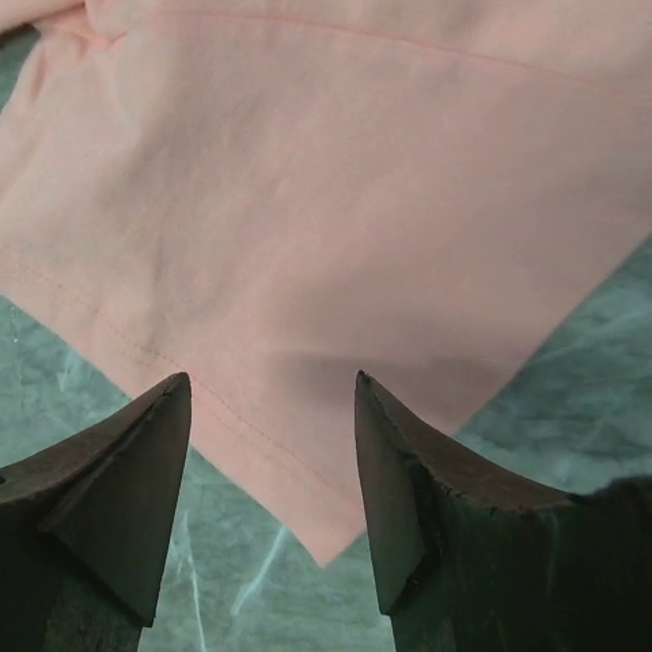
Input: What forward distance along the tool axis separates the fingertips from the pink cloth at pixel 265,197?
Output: Approx. 0.064 metres.
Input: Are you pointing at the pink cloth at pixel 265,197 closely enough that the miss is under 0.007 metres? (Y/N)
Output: N.
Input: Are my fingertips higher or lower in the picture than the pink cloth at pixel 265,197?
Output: Lower.
